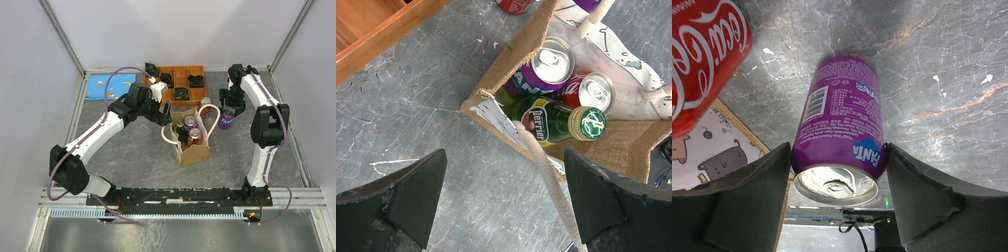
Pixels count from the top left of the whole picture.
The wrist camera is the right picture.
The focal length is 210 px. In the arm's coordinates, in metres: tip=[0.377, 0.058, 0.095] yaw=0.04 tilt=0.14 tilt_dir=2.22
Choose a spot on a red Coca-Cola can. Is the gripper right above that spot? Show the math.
Red Coca-Cola can: pixel (703, 57)
Where the gripper would land: (837, 149)
Error right in the picture ≈ -0.080 m
Error up in the picture ≈ 0.062 m
Picture right, in the arm's axes = (cos(yaw), sin(yaw)) = (cos(0.04), sin(0.04)) = (0.999, 0.040)
Picture up, in the arm's axes = (-sin(yaw), cos(yaw)) = (-0.040, 0.999)
Move = error right * picture right + error up * picture up = -0.080 * (0.999, 0.040) + 0.062 * (-0.040, 0.999) = (-0.082, 0.059) m
Goal = tip + move = (0.377, 0.058) + (-0.082, 0.059) = (0.295, 0.117) m
Distance to move = sqrt((-0.082)^2 + 0.059^2) = 0.101 m
Lined up (within 0.02 m)? 0.101 >= 0.02, so no
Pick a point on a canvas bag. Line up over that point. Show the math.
Canvas bag: pixel (719, 141)
Where the gripper would land: (837, 149)
Error right in the picture ≈ -0.141 m
Error up in the picture ≈ -0.061 m, after correcting for the viewing angle (in raw pixels, the point is above the landing spot)
Picture right, in the arm's axes = (cos(yaw), sin(yaw)) = (cos(0.04), sin(0.04)) = (0.999, 0.040)
Picture up, in the arm's axes = (-sin(yaw), cos(yaw)) = (-0.040, 0.999)
Move = error right * picture right + error up * picture up = -0.141 * (0.999, 0.040) + (-0.061) * (-0.040, 0.999) = (-0.138, -0.067) m
Goal = tip + move = (0.377, 0.058) + (-0.138, -0.067) = (0.239, -0.009) m
Distance to move = sqrt((-0.138)^2 + (-0.067)^2) = 0.153 m
Lined up to begin with (within 0.02 m)? 0.153 >= 0.02, so no
